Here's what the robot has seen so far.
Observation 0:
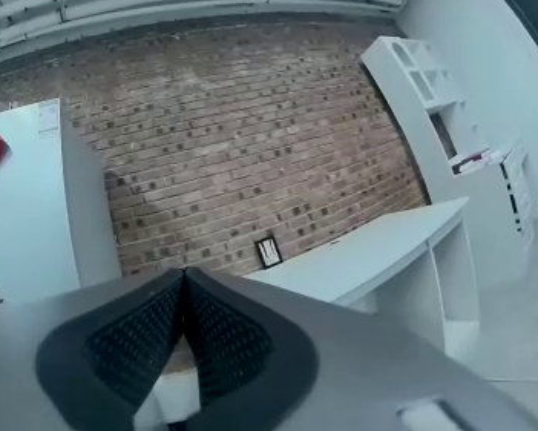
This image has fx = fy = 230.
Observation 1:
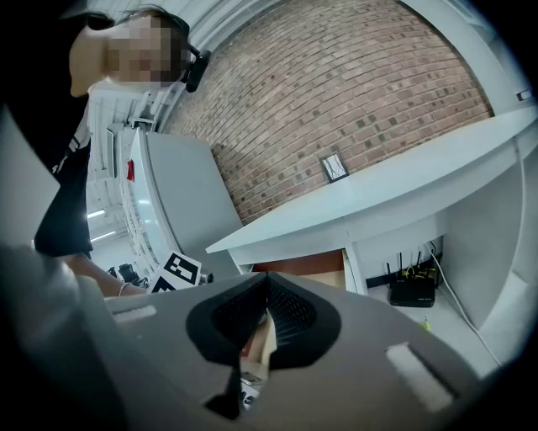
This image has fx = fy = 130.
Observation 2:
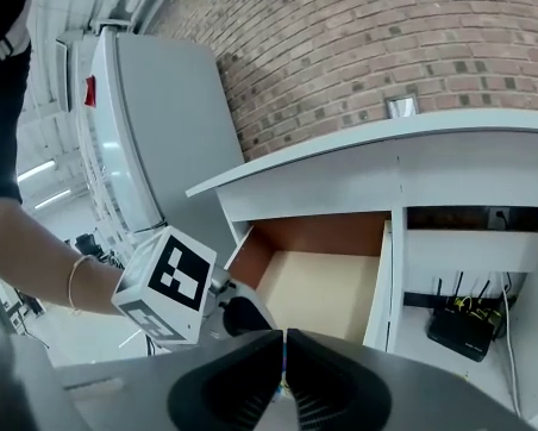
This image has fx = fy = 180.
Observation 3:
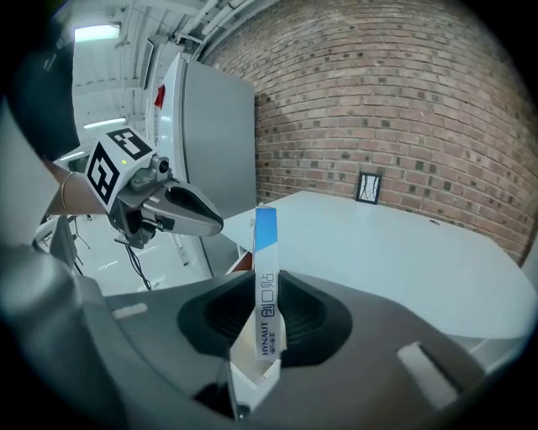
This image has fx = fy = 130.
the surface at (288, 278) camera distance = 0.10 m
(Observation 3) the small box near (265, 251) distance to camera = 0.12 m
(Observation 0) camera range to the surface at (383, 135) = 1.75 m
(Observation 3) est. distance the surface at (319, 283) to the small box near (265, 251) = 0.06 m
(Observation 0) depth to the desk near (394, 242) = 0.98 m
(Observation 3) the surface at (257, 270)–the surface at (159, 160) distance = 0.18 m
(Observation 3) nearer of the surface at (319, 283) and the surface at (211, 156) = the surface at (319, 283)
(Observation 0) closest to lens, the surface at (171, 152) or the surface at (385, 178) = the surface at (171, 152)
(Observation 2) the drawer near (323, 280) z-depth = 0.32 m
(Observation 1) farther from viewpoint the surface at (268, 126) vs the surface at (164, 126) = the surface at (164, 126)
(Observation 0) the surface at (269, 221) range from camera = 1.32 m
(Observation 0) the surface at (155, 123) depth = 1.11 m
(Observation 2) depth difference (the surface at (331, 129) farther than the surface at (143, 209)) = 0.11 m
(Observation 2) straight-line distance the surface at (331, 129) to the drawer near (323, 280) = 0.62 m
